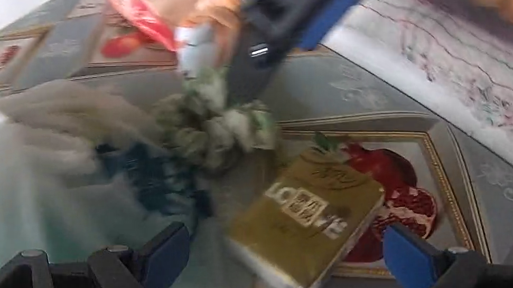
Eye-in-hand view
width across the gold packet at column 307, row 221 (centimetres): 5.4
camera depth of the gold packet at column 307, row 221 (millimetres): 197
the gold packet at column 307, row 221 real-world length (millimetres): 76
